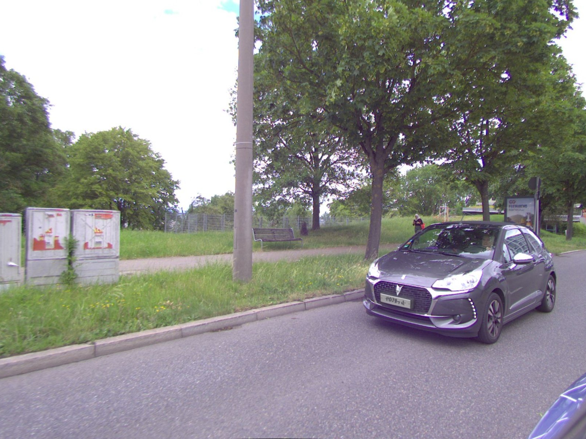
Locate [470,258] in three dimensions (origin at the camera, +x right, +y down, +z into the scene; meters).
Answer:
(2.28, 0.49, 4.76)

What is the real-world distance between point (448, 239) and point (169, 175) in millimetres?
46408

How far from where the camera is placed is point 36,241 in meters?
5.83

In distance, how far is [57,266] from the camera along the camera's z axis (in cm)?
605

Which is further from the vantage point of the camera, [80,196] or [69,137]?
[69,137]

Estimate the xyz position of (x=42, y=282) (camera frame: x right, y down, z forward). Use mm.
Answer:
(-4130, 1001, 5863)

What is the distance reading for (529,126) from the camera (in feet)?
46.9

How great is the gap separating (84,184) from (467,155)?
36.9 m

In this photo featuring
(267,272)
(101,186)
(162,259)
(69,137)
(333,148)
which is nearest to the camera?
(267,272)

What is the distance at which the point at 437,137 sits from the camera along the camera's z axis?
9.57 m

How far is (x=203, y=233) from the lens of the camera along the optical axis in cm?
1729

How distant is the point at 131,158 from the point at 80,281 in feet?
145

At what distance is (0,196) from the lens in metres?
23.2

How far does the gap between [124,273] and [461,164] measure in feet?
41.3

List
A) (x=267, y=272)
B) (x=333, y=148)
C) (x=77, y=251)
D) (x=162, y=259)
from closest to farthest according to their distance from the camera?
(x=77, y=251), (x=267, y=272), (x=162, y=259), (x=333, y=148)

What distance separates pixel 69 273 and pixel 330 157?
14391 millimetres

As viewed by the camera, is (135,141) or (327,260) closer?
(327,260)

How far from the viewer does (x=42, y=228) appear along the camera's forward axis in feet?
19.5

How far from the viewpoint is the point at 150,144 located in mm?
45922

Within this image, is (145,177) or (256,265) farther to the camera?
(145,177)

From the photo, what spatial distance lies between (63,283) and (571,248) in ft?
74.3

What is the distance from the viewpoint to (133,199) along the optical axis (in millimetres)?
39311

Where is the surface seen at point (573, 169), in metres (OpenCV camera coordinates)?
(17.81, -3.06, 23.69)
